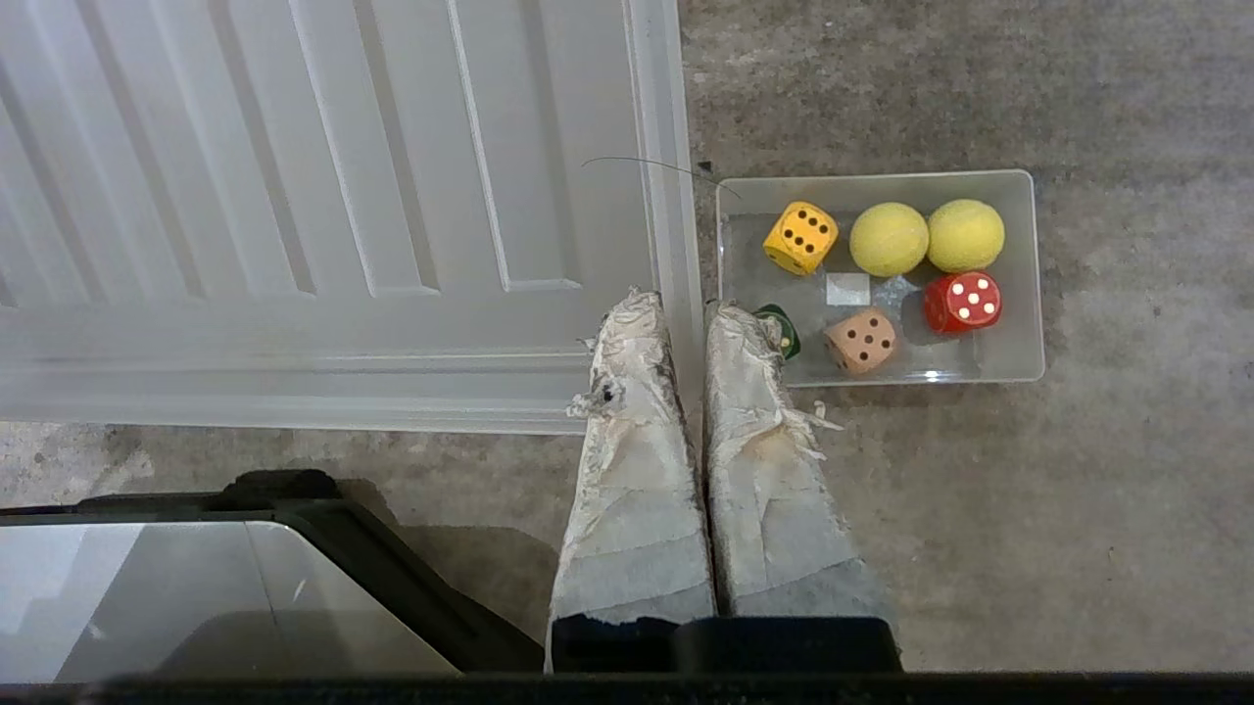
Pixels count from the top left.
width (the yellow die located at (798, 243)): 0.05m
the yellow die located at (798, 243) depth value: 0.57m
